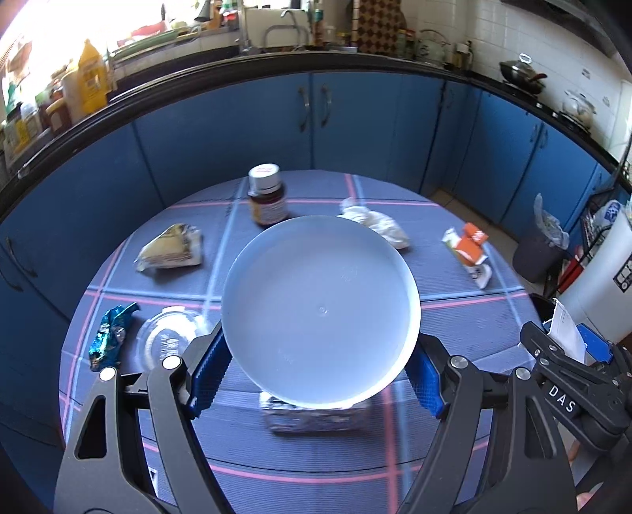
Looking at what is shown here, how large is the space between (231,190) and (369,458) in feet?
1.203

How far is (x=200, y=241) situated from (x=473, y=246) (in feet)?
1.023

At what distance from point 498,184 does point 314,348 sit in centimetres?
150.1

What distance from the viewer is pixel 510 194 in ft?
3.363

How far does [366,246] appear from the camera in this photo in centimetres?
9.0

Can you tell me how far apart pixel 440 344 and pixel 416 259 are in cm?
18.9

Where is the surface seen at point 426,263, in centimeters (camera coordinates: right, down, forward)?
(12.5, 1.0, 25.3)

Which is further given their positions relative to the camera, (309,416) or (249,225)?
(249,225)

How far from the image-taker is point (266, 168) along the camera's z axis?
0.253 metres

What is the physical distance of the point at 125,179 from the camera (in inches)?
12.53

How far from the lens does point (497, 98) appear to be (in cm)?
79.4

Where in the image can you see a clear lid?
(168, 340)

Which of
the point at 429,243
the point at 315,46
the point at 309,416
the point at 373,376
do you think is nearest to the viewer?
the point at 373,376

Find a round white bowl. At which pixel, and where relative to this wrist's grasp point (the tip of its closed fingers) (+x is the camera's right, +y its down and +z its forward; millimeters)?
(320, 310), offset (2, -15, -45)

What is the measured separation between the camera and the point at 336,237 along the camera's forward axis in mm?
92

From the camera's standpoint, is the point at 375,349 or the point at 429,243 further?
the point at 429,243

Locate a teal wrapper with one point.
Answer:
[111,336]

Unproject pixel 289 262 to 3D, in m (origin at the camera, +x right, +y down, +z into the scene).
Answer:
(-0.009, 0.003, 0.091)

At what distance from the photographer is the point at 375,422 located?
0.496ft

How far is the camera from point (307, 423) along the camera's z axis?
139 mm
